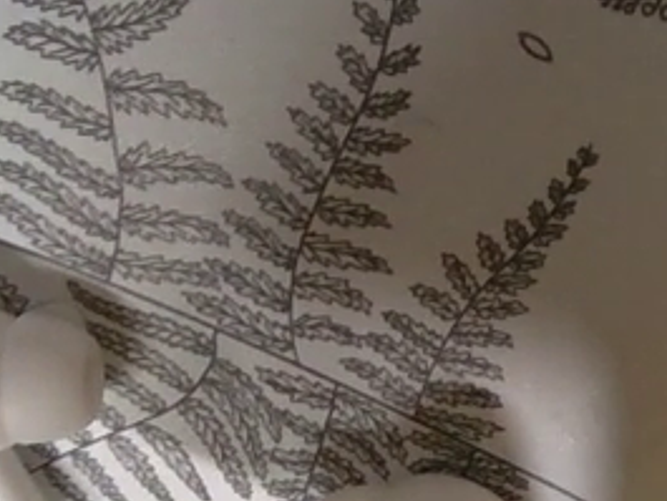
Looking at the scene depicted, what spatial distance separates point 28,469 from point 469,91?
0.069 metres

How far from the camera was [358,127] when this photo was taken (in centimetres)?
8.7

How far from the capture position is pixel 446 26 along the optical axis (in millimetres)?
81

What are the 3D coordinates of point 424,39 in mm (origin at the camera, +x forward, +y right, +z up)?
(82, 8, 18)

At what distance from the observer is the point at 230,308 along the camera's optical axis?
9.9 cm

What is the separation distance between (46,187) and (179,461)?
33 mm

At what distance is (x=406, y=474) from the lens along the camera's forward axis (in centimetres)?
10.2

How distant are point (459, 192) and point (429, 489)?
0.031m

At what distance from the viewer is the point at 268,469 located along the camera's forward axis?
10.7cm

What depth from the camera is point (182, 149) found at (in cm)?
9.2

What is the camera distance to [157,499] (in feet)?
0.369

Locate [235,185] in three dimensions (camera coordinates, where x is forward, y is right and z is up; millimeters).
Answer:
(92, -9, 6)

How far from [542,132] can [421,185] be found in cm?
1.2

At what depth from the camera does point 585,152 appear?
0.083m

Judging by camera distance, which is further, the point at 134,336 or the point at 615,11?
the point at 134,336

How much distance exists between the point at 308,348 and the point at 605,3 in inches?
1.71

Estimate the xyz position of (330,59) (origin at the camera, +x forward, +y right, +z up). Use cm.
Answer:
(8.5, 0.0, 1.6)

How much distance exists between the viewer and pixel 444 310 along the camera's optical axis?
9.3cm

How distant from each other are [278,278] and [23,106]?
0.095 feet

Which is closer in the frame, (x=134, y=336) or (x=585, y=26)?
(x=585, y=26)
